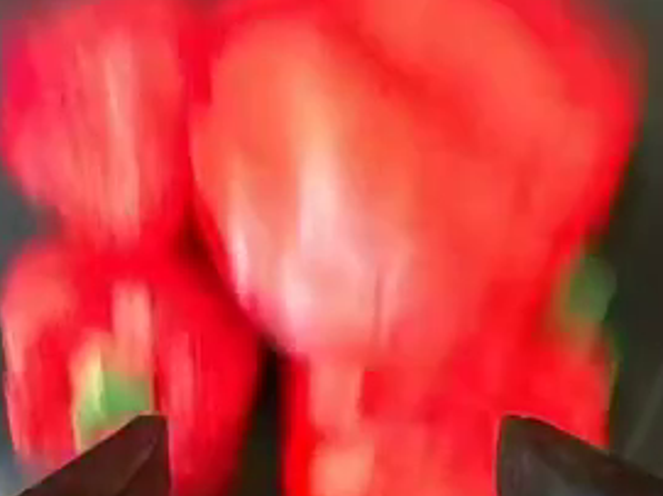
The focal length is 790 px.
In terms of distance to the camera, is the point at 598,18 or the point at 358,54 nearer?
the point at 358,54

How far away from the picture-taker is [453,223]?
0.171m

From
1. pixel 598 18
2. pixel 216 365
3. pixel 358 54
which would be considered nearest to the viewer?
pixel 358 54

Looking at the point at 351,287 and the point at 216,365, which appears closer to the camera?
the point at 351,287

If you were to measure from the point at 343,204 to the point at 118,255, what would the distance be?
0.063 m

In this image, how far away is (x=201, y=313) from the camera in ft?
0.637

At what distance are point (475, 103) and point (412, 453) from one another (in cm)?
8.0

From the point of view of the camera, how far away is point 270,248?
17.6cm

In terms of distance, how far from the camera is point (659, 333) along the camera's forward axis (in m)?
0.263

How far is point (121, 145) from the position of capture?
0.634 ft

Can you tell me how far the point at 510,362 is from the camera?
0.602 ft

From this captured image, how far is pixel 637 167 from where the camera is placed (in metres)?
0.248

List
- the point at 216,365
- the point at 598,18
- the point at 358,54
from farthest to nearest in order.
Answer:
1. the point at 598,18
2. the point at 216,365
3. the point at 358,54

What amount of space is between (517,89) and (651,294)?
0.117 metres

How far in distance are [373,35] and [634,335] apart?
14.8cm

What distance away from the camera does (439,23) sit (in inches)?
6.74

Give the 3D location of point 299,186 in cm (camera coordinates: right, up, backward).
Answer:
(-0.7, 1.3, -17.1)

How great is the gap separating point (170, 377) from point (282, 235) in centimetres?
4.9

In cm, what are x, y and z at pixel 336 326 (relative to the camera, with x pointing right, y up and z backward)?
(0.1, -1.8, -17.7)

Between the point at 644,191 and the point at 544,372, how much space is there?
8.9 centimetres

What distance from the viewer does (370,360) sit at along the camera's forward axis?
0.179 meters

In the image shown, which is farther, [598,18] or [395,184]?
[598,18]

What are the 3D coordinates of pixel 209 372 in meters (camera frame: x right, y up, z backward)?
(-0.031, -0.031, -0.195)
